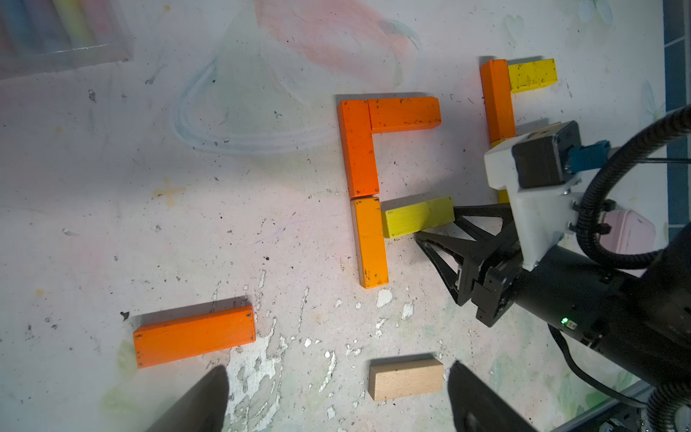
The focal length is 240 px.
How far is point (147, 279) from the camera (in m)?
0.202
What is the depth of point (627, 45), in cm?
40.0
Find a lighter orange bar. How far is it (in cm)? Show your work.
Location: (365, 207)
Endpoints: (356, 244), (384, 241)
Size in pixels = √((384 − 356)² + (244 − 241)²) = 28 px
Physical size ≈ 3.0 cm
Distance from the camera = focal length × physical size ÷ size in pixels = 240 × 3.0 ÷ 28 = 25.7 cm
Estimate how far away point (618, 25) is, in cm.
39.0
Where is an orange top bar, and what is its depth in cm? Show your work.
Location: (353, 110)
Endpoints: (343, 150), (373, 146)
Size in pixels = √((373 − 343)² + (150 − 146)²) = 30 px
Physical size ≈ 3.1 cm
Distance from the camera = focal length × physical size ÷ size in pixels = 240 × 3.1 ÷ 30 = 24.8 cm
